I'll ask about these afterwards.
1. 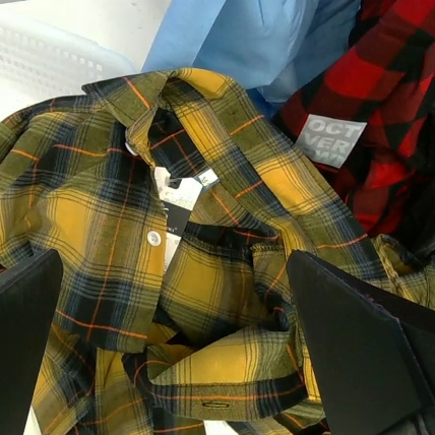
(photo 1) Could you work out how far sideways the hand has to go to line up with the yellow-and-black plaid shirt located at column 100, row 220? 6.0 cm to the left.
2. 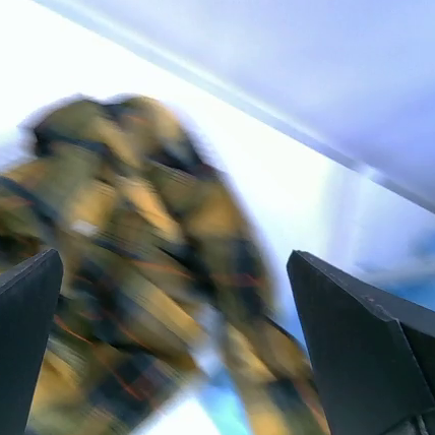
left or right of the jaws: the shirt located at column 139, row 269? Left.
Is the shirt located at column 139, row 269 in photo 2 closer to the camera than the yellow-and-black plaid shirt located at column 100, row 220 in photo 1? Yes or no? No.
